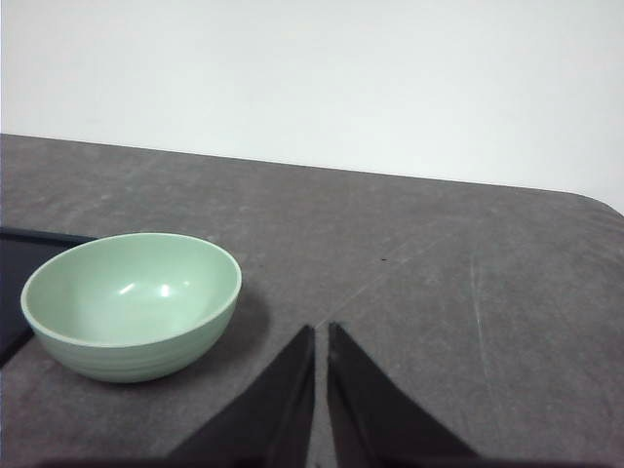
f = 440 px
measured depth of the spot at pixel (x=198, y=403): 28 cm.
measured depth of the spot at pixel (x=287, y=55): 66 cm.
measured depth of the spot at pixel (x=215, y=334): 29 cm.
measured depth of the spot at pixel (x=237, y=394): 29 cm.
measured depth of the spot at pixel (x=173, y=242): 36 cm.
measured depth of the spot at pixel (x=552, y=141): 71 cm.
